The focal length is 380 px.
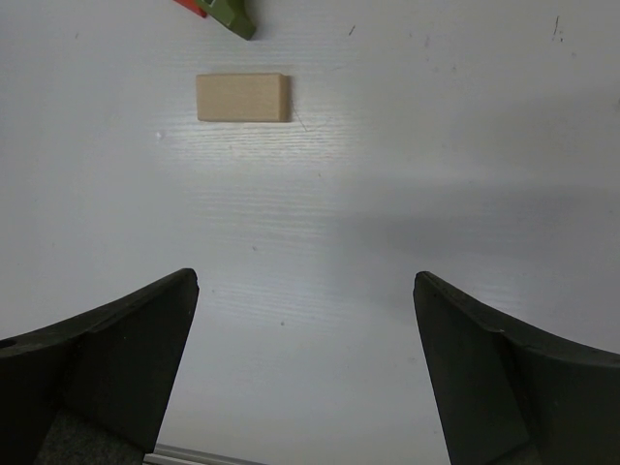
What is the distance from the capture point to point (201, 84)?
25.5 cm

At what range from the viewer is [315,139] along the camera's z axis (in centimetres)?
25.6

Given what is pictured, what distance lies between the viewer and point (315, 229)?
27.0 cm

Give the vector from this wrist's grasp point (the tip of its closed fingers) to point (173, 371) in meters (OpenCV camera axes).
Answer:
(-0.043, 0.029, -0.022)

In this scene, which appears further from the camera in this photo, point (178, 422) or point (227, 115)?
point (178, 422)

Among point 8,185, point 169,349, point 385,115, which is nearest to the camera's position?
point 169,349

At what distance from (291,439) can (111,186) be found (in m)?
0.253

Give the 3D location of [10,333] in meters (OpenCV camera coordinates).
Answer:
(-0.293, 0.099, 0.357)

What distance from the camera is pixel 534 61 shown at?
218 mm

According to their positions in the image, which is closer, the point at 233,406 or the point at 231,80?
the point at 231,80

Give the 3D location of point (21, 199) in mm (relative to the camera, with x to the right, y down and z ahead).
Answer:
(-252, -26, 319)

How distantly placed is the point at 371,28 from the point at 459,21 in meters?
0.052

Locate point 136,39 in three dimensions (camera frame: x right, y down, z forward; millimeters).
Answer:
(-129, -135, 267)

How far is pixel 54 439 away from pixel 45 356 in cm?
1.8

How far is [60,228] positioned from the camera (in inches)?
12.49

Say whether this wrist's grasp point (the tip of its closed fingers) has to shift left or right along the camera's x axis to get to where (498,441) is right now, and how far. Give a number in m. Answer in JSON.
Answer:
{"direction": "right", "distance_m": 0.044}

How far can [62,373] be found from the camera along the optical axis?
72 millimetres

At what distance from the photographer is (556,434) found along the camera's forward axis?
6.2cm

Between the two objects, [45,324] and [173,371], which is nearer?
[173,371]

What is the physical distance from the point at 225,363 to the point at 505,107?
27.7 cm

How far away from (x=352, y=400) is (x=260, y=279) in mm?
119

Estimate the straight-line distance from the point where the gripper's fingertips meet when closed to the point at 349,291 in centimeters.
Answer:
13.1

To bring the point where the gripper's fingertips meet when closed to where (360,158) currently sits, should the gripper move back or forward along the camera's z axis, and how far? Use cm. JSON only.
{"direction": "forward", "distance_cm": 10.3}

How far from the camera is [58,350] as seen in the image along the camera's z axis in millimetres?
72

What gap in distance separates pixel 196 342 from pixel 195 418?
0.248 ft

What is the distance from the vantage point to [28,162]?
1.016 ft

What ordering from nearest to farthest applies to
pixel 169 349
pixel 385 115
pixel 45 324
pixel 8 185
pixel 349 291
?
pixel 169 349 → pixel 385 115 → pixel 349 291 → pixel 8 185 → pixel 45 324
